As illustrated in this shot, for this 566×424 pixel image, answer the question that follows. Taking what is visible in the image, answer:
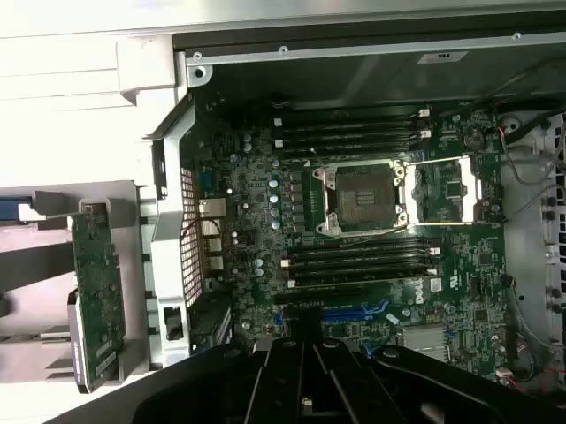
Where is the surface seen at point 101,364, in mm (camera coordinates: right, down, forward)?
(-164, 134, 312)

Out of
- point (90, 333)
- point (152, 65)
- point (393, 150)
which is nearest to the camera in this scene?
point (152, 65)

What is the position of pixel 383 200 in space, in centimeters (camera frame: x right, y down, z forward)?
(10.2, -1.6, 35.2)

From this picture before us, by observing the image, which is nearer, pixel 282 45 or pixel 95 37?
pixel 282 45

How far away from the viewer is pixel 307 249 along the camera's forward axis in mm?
350

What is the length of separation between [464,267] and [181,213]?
29.2cm

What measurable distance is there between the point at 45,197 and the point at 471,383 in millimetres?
378

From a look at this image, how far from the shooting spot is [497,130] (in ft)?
1.15

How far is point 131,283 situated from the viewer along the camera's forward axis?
1.204 feet

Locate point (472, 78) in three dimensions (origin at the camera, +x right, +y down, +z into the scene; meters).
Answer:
(0.160, -0.117, 0.290)

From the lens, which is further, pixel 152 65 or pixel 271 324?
pixel 271 324

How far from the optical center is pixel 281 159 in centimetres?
35.0

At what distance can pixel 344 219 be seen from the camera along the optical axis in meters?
0.35

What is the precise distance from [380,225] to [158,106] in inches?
9.44

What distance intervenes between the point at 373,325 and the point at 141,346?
0.806 ft

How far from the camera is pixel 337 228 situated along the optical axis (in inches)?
13.79

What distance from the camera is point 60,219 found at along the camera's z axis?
35.3cm

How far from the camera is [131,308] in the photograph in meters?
0.37

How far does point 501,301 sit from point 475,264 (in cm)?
4.9

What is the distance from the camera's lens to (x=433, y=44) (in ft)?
0.67

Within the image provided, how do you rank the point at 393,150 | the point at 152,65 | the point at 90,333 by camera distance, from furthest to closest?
the point at 393,150 > the point at 90,333 > the point at 152,65

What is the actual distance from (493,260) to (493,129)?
0.13 meters

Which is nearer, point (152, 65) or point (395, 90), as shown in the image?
point (152, 65)
